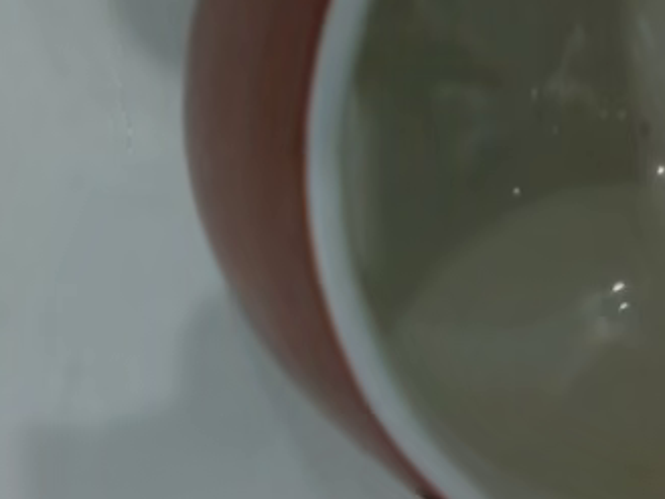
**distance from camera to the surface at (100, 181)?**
18 centimeters.

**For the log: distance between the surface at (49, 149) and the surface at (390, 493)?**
8 centimeters.

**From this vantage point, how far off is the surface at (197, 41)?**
18 centimeters.

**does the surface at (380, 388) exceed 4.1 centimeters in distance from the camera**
Yes.

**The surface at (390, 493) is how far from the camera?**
19 centimeters.

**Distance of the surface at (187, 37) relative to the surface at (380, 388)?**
10 centimeters.

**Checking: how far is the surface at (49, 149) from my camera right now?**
17 centimeters.

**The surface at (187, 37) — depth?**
17 centimeters.

